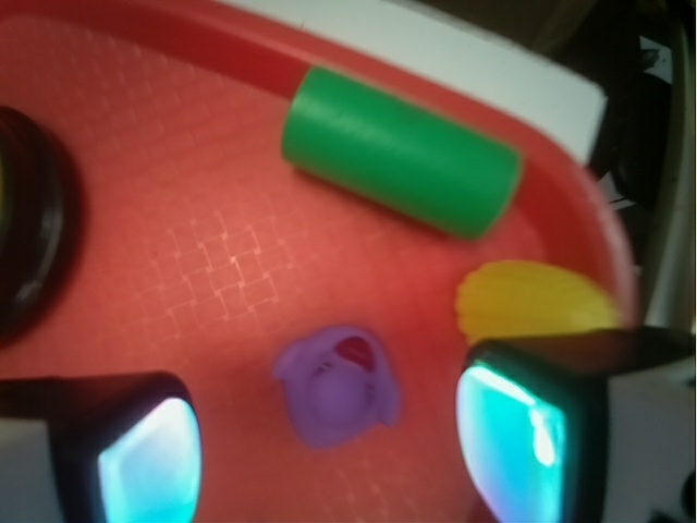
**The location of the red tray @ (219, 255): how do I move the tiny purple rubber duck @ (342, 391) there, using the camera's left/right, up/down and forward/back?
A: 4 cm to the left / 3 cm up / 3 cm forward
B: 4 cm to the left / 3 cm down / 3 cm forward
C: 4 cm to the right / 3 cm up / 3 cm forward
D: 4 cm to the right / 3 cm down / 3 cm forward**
A: 4 cm to the left / 3 cm up / 3 cm forward

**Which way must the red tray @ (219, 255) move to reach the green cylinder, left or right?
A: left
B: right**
B: right

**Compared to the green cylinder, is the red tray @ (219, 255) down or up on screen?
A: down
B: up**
A: down

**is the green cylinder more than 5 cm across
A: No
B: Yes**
A: No

